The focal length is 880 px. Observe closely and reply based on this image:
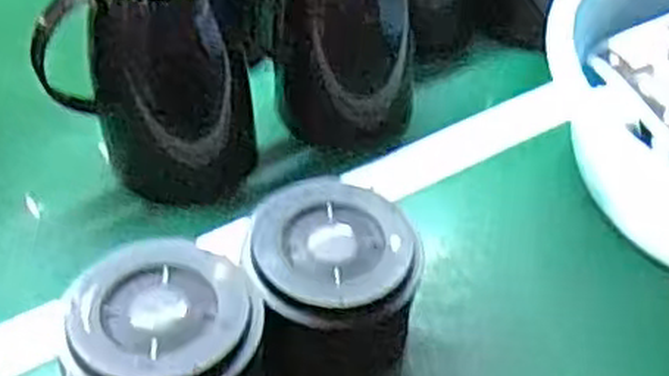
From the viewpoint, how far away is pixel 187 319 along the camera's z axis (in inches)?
21.42

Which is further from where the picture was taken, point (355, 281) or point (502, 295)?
point (502, 295)

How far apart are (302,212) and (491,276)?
0.188 metres

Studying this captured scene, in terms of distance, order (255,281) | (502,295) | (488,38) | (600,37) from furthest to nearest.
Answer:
(488,38) > (600,37) > (502,295) > (255,281)

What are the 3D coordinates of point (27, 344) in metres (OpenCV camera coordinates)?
(-0.232, 0.119, 0.673)

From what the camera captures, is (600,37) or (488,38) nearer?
(600,37)

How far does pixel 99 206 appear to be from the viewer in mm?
772

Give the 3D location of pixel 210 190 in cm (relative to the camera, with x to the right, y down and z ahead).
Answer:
(-10.5, 0.2, 75.8)

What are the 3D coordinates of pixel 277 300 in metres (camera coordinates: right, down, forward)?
(-0.036, 0.072, 0.564)

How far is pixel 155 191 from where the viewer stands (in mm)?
768

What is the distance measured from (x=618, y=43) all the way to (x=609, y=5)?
0.158 feet

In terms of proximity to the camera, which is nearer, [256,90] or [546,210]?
[546,210]

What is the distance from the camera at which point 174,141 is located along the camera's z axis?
0.736 m

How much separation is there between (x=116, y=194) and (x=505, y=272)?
13.37 inches

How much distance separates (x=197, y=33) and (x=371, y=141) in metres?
0.201

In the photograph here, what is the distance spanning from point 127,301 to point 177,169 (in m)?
0.220

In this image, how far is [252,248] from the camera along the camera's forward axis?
0.592m

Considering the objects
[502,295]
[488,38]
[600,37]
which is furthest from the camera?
[488,38]

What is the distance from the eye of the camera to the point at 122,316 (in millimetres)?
541

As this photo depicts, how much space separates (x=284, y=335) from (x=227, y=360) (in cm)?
9.3

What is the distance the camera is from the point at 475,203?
2.456ft

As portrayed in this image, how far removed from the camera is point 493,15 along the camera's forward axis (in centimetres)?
88.0

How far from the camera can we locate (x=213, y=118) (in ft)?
2.412
